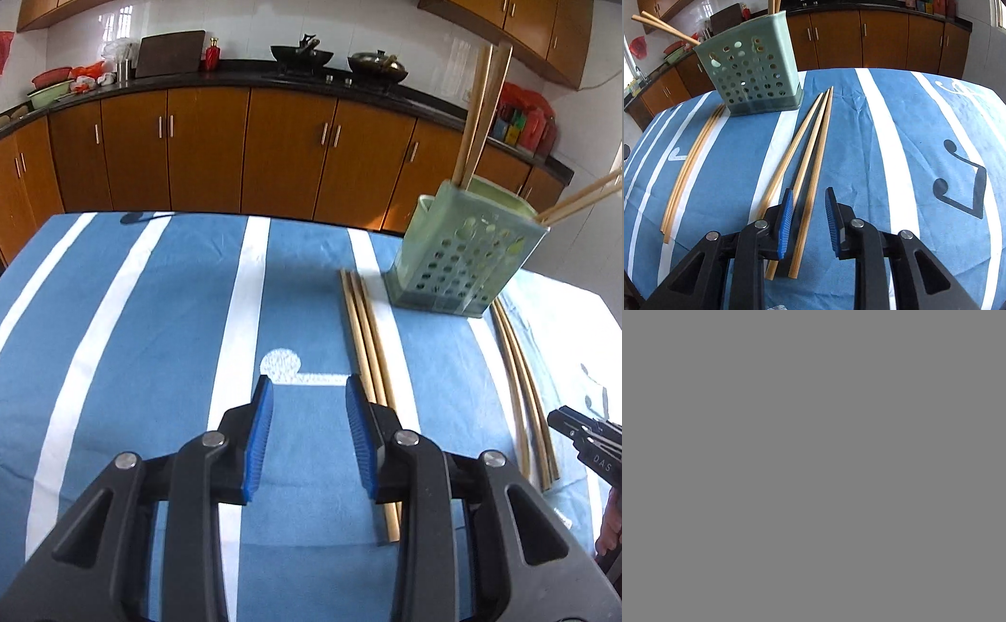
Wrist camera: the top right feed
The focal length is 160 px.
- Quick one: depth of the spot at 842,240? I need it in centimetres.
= 7.1
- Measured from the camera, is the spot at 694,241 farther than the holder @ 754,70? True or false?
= false
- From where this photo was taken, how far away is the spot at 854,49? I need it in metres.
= 1.097
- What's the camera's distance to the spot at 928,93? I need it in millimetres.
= 233
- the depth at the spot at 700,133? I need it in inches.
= 9.4
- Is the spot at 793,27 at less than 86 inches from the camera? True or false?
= true
